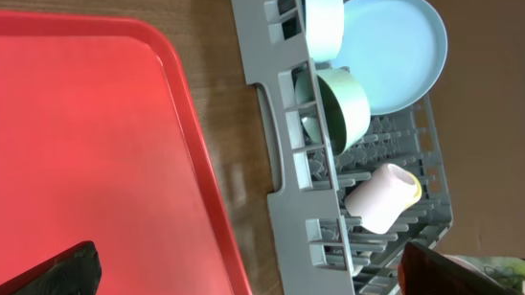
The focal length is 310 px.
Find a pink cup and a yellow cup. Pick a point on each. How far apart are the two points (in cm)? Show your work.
Pink cup: at (378, 199), depth ≈ 42.7 cm
Yellow cup: at (418, 193), depth ≈ 44.5 cm
Difference in the image plane ≈ 6.4 cm
Depth difference = 44.5 - 42.7 = 1.8 cm
Total distance = √(difference in the image plane² + depth difference²) = √(6.4² + 1.8²) = 6.6 cm
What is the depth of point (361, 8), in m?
0.457
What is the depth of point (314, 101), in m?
0.360
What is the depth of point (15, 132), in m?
0.235
